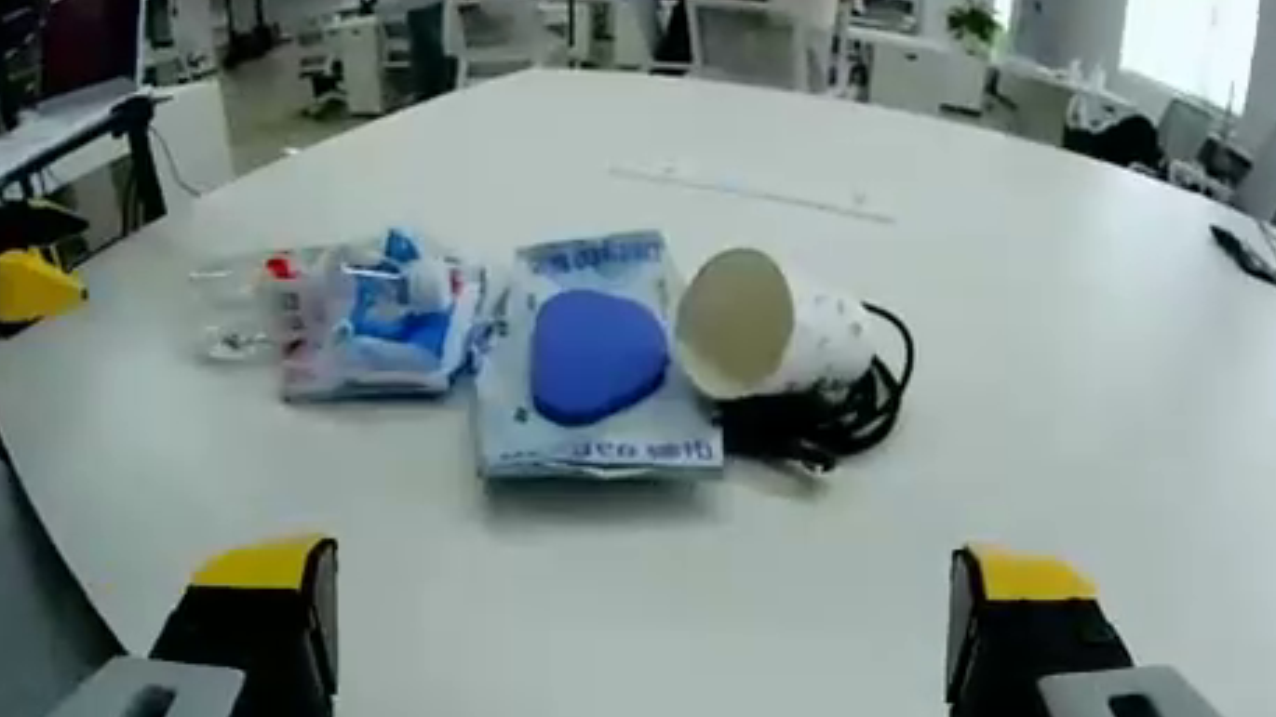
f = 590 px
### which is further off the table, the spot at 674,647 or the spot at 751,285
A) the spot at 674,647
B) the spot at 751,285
B)

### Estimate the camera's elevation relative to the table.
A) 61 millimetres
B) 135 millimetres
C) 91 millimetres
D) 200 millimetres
D)

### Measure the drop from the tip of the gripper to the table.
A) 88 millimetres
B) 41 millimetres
A)

